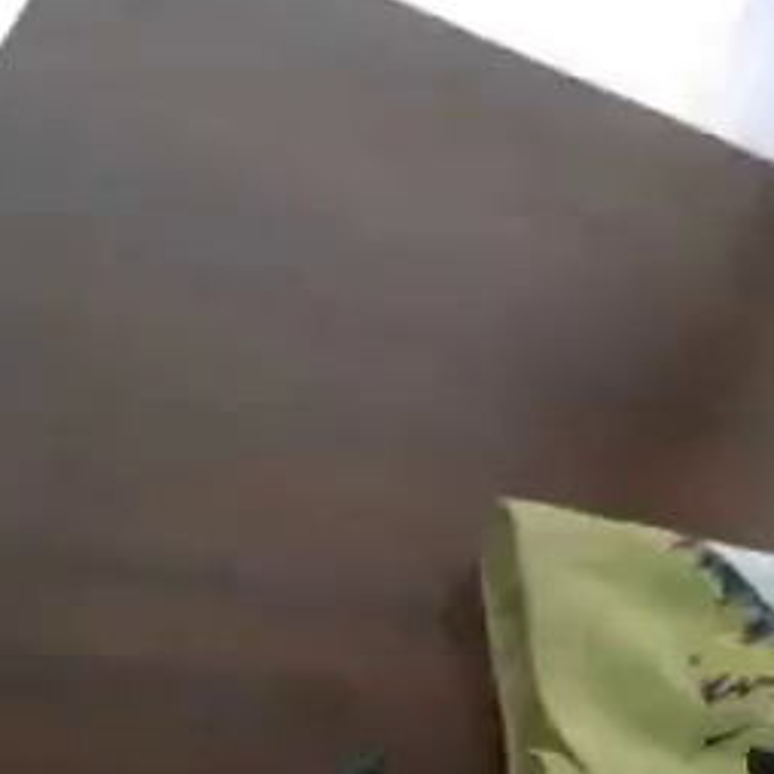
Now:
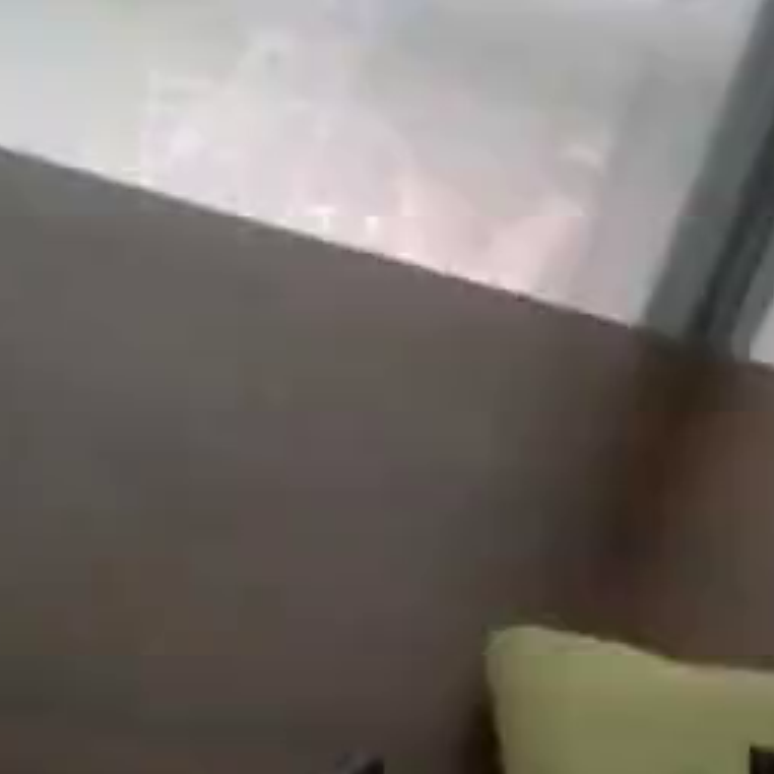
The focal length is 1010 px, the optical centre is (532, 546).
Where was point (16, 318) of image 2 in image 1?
[361, 202]
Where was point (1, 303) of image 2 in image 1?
[342, 181]
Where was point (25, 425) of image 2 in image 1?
[429, 347]
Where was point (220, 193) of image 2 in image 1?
out of view
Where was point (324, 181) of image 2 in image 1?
out of view
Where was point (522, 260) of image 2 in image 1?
[694, 70]
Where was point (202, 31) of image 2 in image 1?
out of view
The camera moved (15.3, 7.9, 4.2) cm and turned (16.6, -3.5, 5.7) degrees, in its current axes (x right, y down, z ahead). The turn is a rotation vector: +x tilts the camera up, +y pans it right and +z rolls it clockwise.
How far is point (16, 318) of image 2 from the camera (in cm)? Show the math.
Match in image 1: (361, 202)
Lens distortion: small
Without the rotation = (361, 202) rotated by (-16.6, 3.5, -5.7) degrees = (414, 523)
Disparity in x = 414 - 16 = 398 px
Pixels from centre = 414 - 532 = -118 px
Depth = (focal length * move right - pixels from centre * move ahead) / disparity = (1010 * 15.3 - (-118) * 4.2) / 398 = (15453 - (-495.6)) / 398 = 15948.6 / 398 = 40.1 cm
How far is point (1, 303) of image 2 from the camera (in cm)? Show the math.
Match in image 1: (342, 181)
Lens distortion: small
Without the rotation = (342, 181) rotated by (-16.6, 3.5, -5.7) degrees = (395, 506)
Disparity in x = 395 - 1 = 394 px
Pixels from centre = 395 - 532 = -137 px
Depth = (focal length * move right - pixels from centre * move ahead) / disparity = (1010 * 15.3 - (-137) * 4.2) / 394 = (15453 - (-575.4)) / 394 = 16028.4 / 394 = 40.7 cm
